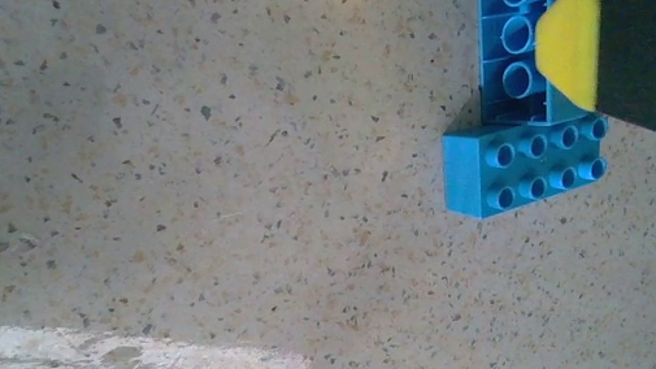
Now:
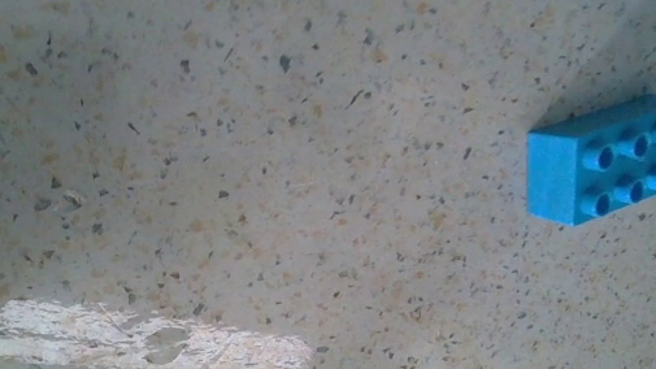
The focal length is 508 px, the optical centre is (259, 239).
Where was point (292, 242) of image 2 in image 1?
[228, 265]
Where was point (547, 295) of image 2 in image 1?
[479, 297]
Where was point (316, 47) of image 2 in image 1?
[233, 97]
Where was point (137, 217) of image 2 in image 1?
[85, 252]
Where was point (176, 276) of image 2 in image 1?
[124, 300]
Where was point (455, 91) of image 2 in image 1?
[366, 123]
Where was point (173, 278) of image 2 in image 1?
[122, 303]
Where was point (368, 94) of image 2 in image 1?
[285, 132]
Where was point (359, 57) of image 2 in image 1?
[273, 102]
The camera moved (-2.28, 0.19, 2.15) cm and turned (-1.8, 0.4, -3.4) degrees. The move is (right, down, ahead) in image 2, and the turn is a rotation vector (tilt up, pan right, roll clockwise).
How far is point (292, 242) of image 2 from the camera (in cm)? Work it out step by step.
In image 1: (228, 265)
Lens distortion: small
Without the rotation = (228, 265) rotated by (1.8, -0.4, 3.4) degrees = (223, 247)
Disparity in x = 223 − 292 = -69 px
Pixels from centre = 223 − 259 = -36 px
Depth = (focal length × move right − pixels from centre × move ahead) ÷ disparity = (508 × (-2.28) − (-36) × 2.15) ÷ (-69) = (-1158.24 − (-77.4)) ÷ (-69) = -1080.84 ÷ (-69) = 15.7 cm
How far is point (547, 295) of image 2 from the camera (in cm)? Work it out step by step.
In image 1: (479, 297)
Lens distortion: small
Without the rotation = (479, 297) rotated by (1.8, -0.4, 3.4) degrees = (471, 293)
Disparity in x = 471 − 547 = -76 px
Pixels from centre = 471 − 259 = 212 px
Depth = (focal length × move right − pixels from centre × move ahead) ÷ disparity = (508 × (-2.28) − 212 × 2.15) ÷ (-76) = (-1158.24 − 455.8) ÷ (-76) = -1614.04 ÷ (-76) = 21.2 cm
